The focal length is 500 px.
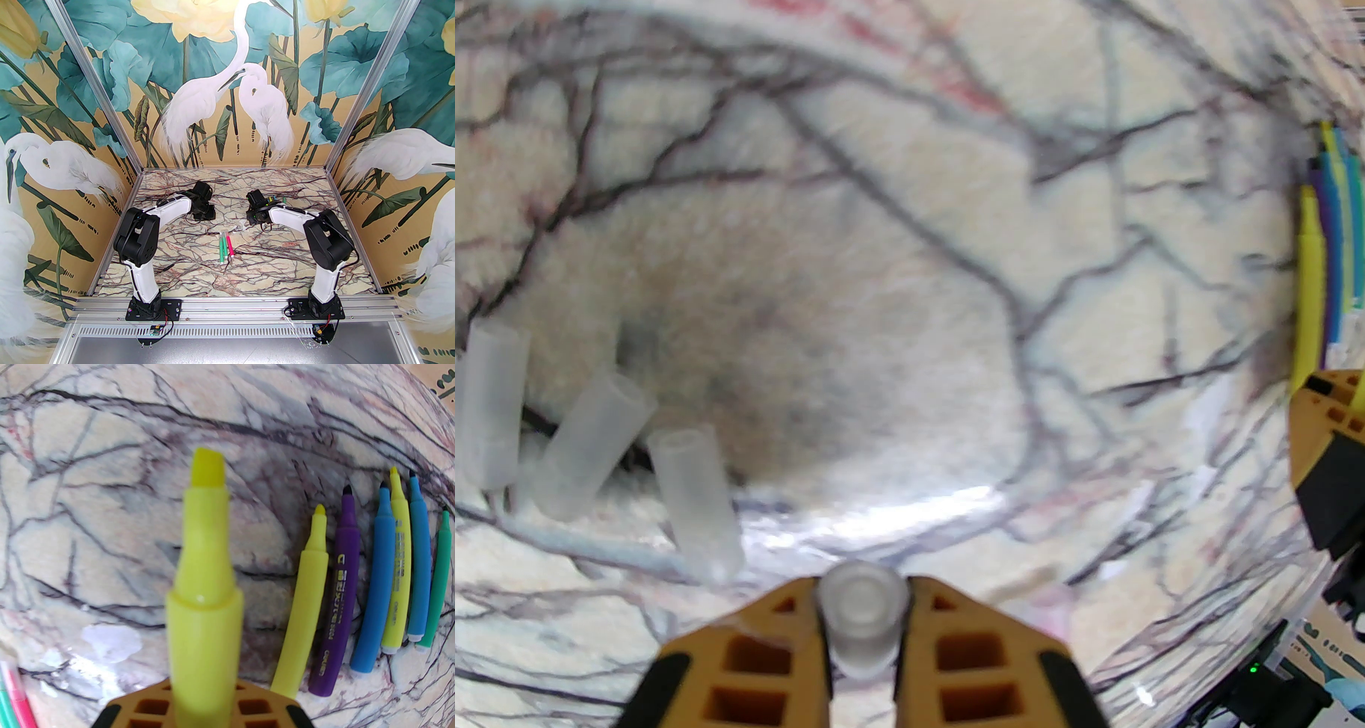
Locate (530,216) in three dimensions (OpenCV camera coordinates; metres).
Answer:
(-0.080, -0.031, 0.078)

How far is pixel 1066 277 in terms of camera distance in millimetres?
130

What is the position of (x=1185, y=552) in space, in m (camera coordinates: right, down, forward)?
(0.134, 0.090, 0.196)

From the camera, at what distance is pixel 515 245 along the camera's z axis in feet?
0.26

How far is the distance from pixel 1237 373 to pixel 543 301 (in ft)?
0.79

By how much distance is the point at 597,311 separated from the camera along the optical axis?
89 mm

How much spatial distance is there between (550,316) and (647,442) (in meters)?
0.04

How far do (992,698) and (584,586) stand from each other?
106 millimetres

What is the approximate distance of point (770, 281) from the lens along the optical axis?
0.10 meters

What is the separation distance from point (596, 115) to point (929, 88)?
0.08 metres

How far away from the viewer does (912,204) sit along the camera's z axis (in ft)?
0.36

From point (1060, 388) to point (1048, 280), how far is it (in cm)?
3.1

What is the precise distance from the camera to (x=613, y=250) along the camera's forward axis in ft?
0.29

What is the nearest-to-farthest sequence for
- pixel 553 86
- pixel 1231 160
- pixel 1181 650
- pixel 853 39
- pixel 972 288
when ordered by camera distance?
pixel 553 86
pixel 853 39
pixel 972 288
pixel 1231 160
pixel 1181 650

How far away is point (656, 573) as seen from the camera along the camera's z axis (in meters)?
0.11

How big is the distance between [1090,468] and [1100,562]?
0.156 ft

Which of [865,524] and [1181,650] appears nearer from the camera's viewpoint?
[865,524]

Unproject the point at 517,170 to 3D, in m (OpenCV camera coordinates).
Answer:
(-0.083, -0.042, 0.074)

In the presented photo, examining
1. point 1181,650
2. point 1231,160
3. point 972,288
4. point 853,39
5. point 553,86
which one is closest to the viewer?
point 553,86

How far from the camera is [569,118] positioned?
76 millimetres

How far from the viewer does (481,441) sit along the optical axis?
73mm

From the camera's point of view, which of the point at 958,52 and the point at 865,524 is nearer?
the point at 958,52
